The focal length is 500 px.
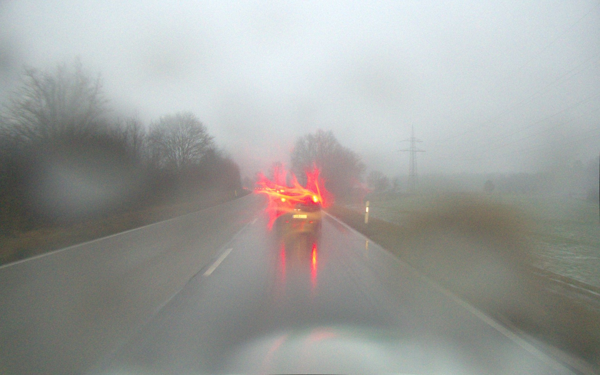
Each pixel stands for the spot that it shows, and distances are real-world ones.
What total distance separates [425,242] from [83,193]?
1657 cm

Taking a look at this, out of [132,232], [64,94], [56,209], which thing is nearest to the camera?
[132,232]

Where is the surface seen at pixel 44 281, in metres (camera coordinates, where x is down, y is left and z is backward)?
(1.47, 4.14, -8.02)

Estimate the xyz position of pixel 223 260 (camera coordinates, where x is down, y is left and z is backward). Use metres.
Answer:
(1.53, 1.71, -10.67)

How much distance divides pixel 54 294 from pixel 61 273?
1.69 metres

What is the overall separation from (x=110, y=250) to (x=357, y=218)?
1129 cm

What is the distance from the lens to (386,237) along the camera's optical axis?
15.5 m

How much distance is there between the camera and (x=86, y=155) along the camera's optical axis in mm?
28404

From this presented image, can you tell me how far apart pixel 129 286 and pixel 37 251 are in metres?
4.90

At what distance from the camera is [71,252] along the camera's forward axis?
1182 centimetres

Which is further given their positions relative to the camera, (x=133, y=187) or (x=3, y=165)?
(x=133, y=187)

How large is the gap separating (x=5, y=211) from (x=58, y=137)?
10.4 m

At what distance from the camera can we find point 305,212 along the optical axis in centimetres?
1749

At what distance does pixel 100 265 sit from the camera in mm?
9588

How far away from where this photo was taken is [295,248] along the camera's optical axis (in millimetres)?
17398

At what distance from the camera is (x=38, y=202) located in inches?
764

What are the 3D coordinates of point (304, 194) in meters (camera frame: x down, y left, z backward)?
(0.34, 0.00, -17.65)

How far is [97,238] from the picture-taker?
45.8ft

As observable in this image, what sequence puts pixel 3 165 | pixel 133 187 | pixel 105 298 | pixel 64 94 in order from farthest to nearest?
1. pixel 133 187
2. pixel 64 94
3. pixel 3 165
4. pixel 105 298

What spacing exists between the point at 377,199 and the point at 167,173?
29.9m

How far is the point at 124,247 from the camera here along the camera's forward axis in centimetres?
1246

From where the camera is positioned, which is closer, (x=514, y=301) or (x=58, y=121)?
(x=514, y=301)

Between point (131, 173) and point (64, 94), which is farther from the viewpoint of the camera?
point (131, 173)
